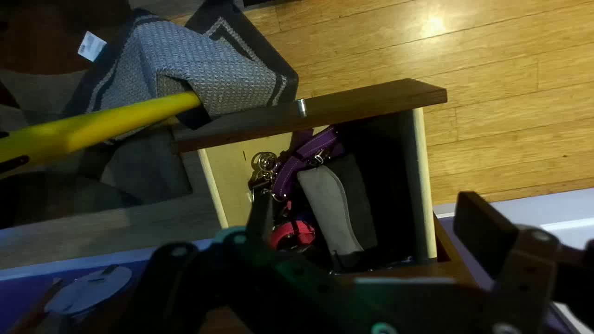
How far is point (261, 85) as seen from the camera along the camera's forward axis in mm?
1193

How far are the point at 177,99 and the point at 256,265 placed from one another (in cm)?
113.8

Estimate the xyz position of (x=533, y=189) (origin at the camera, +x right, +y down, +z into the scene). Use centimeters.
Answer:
(94.2, 8.4, 137.2)

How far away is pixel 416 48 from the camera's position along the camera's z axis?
4.149 ft

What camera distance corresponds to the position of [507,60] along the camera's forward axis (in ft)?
4.066

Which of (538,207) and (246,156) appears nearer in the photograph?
(246,156)

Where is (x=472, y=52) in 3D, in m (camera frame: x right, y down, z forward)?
(0.631, -0.426, 1.244)

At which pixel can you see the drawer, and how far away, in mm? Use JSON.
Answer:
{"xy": [420, 176], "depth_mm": 447}

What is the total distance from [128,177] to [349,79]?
111.8 centimetres

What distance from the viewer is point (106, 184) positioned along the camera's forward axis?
5.387 ft

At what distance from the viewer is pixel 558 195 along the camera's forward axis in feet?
4.422

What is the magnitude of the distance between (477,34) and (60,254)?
7.246 ft

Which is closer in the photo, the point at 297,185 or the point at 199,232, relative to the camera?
the point at 297,185

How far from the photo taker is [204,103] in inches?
45.54

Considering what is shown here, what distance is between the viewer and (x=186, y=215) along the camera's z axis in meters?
1.637

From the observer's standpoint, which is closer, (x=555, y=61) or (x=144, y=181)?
(x=555, y=61)

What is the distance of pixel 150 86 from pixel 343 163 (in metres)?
0.905

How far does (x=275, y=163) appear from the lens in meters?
0.595
